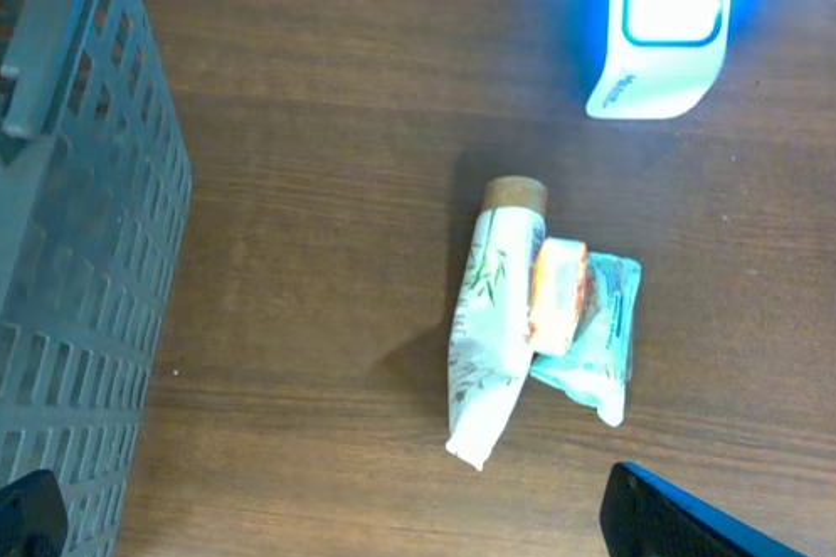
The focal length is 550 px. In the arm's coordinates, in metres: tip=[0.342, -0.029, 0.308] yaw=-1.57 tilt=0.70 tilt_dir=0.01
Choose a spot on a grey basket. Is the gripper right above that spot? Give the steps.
Grey basket: pixel (42, 110)
Where the gripper would land: (339, 455)
Gap right in the picture ≈ -0.095 m
Gap up in the picture ≈ 0.112 m
Picture right, in the arm's axes = (cos(yaw), sin(yaw)) = (cos(-1.57), sin(-1.57)) = (0.001, -1.000)
Picture up, in the arm's axes = (-sin(yaw), cos(yaw)) = (1.000, 0.001)
Move = gap right × picture right + gap up × picture up = -0.095 × (0.001, -1.000) + 0.112 × (1.000, 0.001) = (0.112, 0.095) m
Target = tip + move = (0.342, -0.029) + (0.112, 0.095) = (0.454, 0.066) m
Distance to move = √(0.112² + 0.095²) = 0.147 m
Lined up (within 0.02 m)? 0.147 ≥ 0.02, so no
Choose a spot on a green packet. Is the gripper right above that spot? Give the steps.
Green packet: pixel (589, 372)
Where the gripper would land: (339, 455)
Gap right in the picture ≈ 0.173 m
Gap up in the picture ≈ 0.057 m
Picture right, in the arm's axes = (cos(yaw), sin(yaw)) = (cos(-1.57), sin(-1.57)) = (0.001, -1.000)
Picture up, in the arm's axes = (-sin(yaw), cos(yaw)) = (1.000, 0.001)
Move = gap right × picture right + gap up × picture up = 0.173 × (0.001, -1.000) + 0.057 × (1.000, 0.001) = (0.057, -0.173) m
Target = tip + move = (0.342, -0.029) + (0.057, -0.173) = (0.399, -0.202) m
Distance to move = √(0.057² + (-0.173)²) = 0.182 m
Lined up (within 0.02 m)? 0.182 ≥ 0.02, so no
